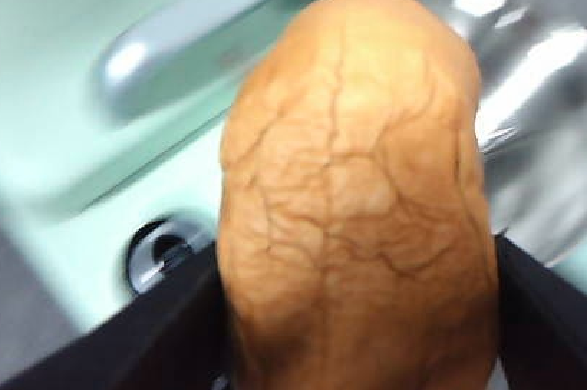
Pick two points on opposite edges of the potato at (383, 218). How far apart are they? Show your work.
Physical size ≈ 4.3 cm
Edges: (219, 233), (486, 209)
Size in pixels = √((486 - 219)² + (233 - 209)²) = 268 px
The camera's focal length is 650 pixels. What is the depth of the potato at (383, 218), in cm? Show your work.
Distance = focal length × physical size / size in pixels = 650 × 4.3 / 268 = 10.4 cm
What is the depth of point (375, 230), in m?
0.10
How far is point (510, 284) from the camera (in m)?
0.10
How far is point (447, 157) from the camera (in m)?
0.10
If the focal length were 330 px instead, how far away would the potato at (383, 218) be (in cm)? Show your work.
Distance = focal length × physical size / size in pixels = 330 × 4.3 / 268 = 5.3 cm
